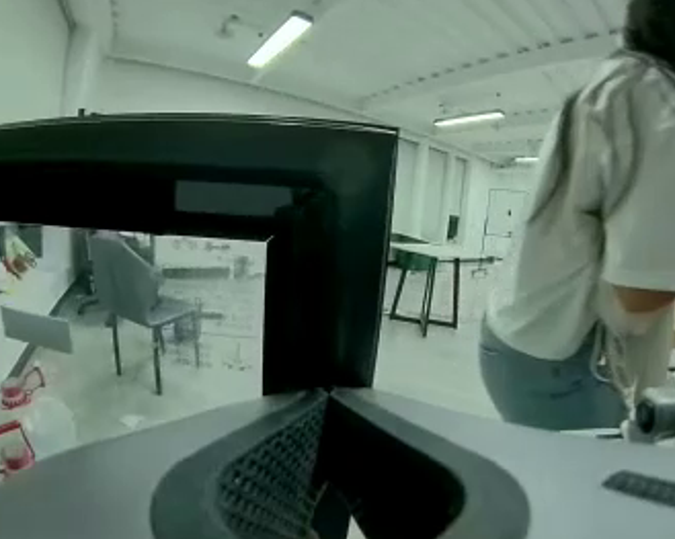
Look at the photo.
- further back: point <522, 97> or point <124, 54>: point <522, 97>
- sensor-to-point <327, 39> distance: 9.5 ft
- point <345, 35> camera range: 9.2 ft
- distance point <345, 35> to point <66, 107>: 9.4 ft
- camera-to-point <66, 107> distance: 6.6 ft
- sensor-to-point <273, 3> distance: 7.4 ft
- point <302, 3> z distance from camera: 7.4 ft
